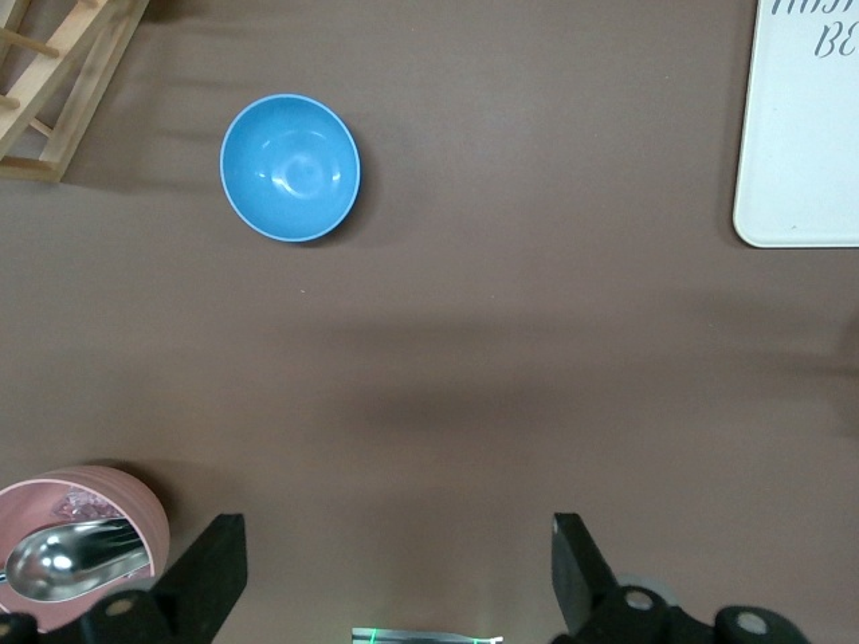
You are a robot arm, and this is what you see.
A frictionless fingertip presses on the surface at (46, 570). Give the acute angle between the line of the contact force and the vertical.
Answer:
34°
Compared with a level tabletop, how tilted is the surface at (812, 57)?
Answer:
1°
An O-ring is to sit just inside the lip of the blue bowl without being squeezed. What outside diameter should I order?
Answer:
122 millimetres
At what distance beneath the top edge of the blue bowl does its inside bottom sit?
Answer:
37 millimetres
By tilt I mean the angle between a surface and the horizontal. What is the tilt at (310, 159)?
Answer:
7°
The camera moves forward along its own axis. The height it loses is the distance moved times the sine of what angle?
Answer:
77°
